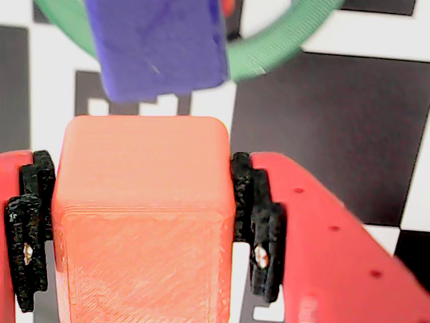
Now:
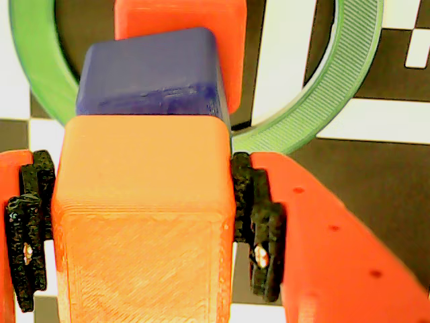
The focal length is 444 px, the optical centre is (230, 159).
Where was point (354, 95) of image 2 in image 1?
[340, 7]
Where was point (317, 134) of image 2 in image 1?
[304, 47]
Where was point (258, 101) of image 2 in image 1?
[248, 13]
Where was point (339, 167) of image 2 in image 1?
[324, 79]
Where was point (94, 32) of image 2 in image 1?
out of view
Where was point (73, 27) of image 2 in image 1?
out of view
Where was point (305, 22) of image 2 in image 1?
out of view
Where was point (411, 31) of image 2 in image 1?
out of view
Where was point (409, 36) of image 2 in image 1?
out of view
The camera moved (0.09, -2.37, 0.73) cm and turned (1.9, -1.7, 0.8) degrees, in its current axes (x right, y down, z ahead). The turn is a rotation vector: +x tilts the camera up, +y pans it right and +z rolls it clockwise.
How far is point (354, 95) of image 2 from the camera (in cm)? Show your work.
Same point in image 1: (340, 7)
Lens distortion: small
With the camera's turn undone = (340, 7) rotated by (-1.9, 1.7, -0.8) degrees = (351, 21)
Shift in y = 21 - 95 = -74 px
Pixels from centre = 21 - 159 = -138 px
Depth = (focal length * move down - pixels from centre * move ahead) / shift = (444 * (-2.37) - (-138) * 0.73) / (-74) = (-1052.28 - (-100.74)) / (-74) = -951.54 / (-74) = 12.9 cm
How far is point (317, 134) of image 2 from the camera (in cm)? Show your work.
Same point in image 1: (304, 47)
Lens distortion: small
With the camera's turn undone = (304, 47) rotated by (-1.9, 1.7, -0.8) degrees = (316, 61)
Shift in y = 61 - 134 = -73 px
Pixels from centre = 61 - 159 = -98 px
Depth = (focal length * move down - pixels from centre * move ahead) / shift = (444 * (-2.37) - (-98) * 0.73) / (-73) = (-1052.28 - (-71.54)) / (-73) = -980.74 / (-73) = 13.4 cm
